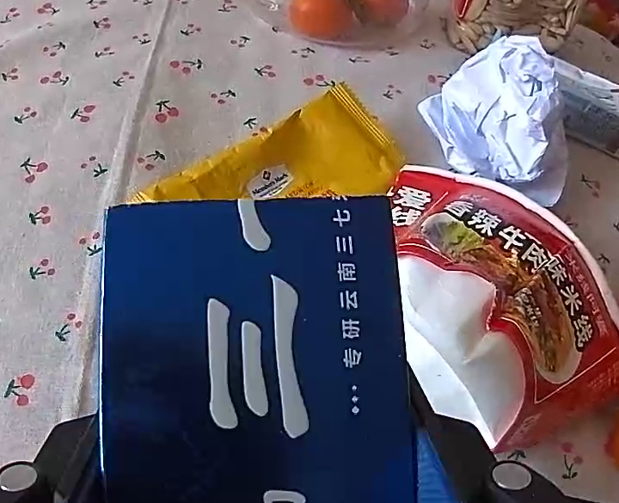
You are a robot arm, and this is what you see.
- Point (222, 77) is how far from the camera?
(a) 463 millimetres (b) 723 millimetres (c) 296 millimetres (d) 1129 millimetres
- (c) 296 millimetres
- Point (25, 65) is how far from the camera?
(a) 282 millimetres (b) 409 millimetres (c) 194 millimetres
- (a) 282 millimetres
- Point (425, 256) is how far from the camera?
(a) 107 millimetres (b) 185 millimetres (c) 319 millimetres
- (b) 185 millimetres
